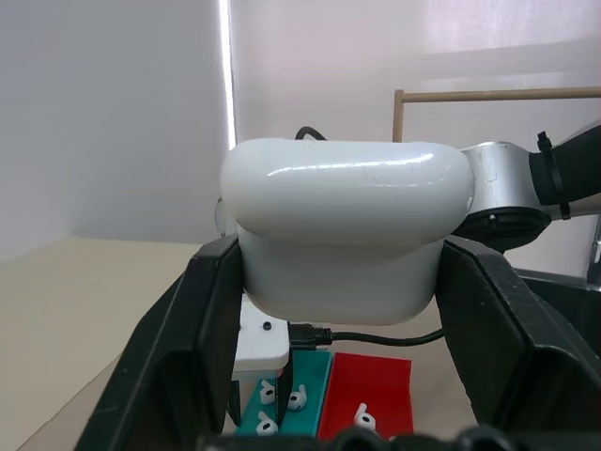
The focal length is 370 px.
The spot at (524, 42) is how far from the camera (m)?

about 0.861 m

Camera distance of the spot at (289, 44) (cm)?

about 98.1 cm

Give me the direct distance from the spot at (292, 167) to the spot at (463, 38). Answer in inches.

about 39.6 in

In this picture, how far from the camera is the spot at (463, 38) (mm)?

about 885 mm

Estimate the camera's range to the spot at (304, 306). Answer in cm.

about 9.4 cm

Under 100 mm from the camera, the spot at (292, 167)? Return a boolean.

true

